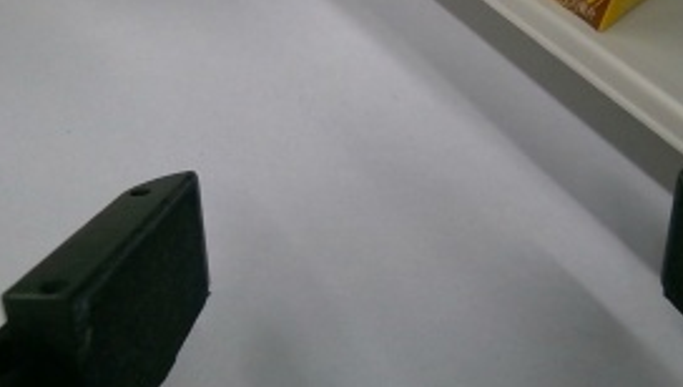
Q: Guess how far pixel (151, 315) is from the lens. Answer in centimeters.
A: 7.7 centimeters
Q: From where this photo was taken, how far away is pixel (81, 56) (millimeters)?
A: 158 millimeters
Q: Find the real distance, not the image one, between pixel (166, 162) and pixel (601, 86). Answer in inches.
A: 4.3 inches
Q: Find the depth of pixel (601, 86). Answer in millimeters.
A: 128 millimeters
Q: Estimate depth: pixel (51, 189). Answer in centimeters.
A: 13.7 centimeters
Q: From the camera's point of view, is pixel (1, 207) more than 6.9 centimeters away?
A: yep
